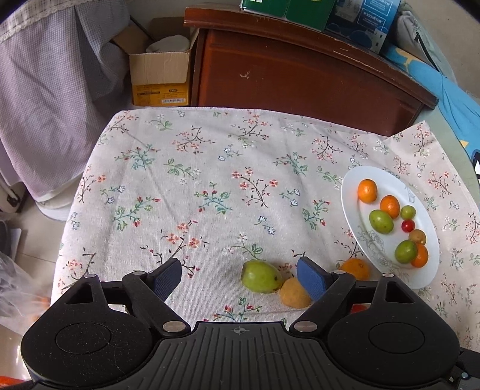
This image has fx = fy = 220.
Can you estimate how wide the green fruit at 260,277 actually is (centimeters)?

About 3.5 cm.

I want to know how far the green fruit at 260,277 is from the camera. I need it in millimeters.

About 176 mm.

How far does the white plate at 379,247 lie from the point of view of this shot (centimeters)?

About 23.9 cm.

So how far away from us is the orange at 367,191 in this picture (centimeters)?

About 26.1 cm.

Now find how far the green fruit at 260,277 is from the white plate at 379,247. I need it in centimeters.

About 16.9 cm.

